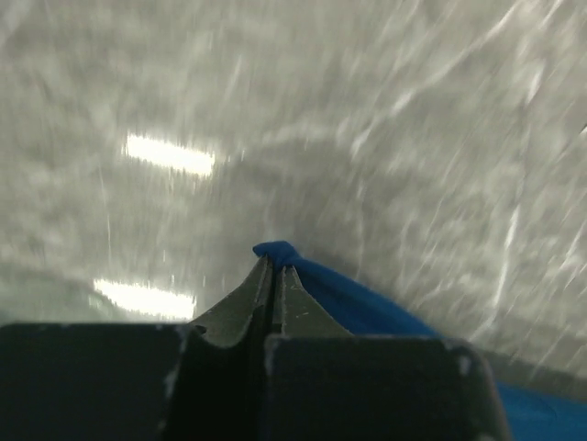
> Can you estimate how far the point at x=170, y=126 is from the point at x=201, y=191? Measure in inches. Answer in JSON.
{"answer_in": 1.8}
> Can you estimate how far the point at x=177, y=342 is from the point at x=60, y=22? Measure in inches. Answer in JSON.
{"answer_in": 10.1}
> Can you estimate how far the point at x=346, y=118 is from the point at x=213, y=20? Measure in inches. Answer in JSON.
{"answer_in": 4.2}
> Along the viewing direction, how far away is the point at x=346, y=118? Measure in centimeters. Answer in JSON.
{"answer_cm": 24.9}
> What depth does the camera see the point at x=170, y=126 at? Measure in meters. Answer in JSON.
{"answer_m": 0.232}
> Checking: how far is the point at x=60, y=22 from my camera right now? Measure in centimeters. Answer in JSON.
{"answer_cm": 21.4}
